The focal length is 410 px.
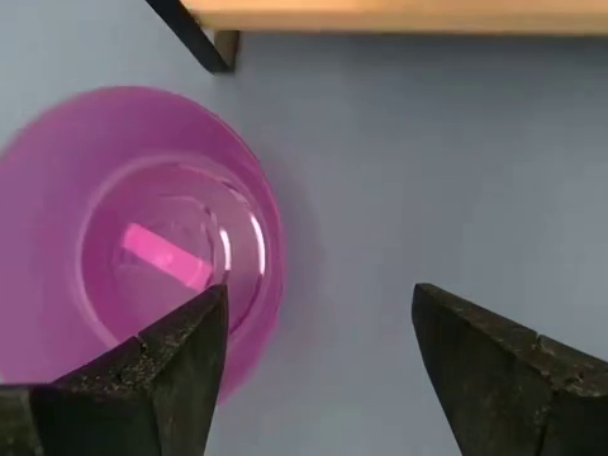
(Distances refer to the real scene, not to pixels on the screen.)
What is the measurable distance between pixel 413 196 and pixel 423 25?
0.219ft

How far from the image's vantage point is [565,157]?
171mm

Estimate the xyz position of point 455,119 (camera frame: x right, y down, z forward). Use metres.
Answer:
(0.065, -0.047, 0.180)

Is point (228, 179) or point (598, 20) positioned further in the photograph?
point (228, 179)

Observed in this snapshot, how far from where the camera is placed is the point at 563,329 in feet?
0.536

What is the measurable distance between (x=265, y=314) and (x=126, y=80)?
13.7 centimetres

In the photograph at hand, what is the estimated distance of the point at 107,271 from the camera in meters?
0.186

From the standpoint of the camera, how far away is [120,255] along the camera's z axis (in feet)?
0.619

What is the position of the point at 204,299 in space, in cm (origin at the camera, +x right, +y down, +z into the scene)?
(-2.3, 1.7, 9.4)

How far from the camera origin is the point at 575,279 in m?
0.165

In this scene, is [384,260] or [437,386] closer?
[437,386]

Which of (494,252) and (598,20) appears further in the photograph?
(494,252)

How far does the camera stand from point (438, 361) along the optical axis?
0.092 meters

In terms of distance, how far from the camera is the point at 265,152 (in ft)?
0.623

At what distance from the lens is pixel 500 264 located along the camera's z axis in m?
0.170

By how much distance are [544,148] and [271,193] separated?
11.4cm

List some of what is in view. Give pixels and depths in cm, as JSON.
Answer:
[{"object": "purple bowl", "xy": [115, 241], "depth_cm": 18.8}]

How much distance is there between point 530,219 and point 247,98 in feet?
0.440
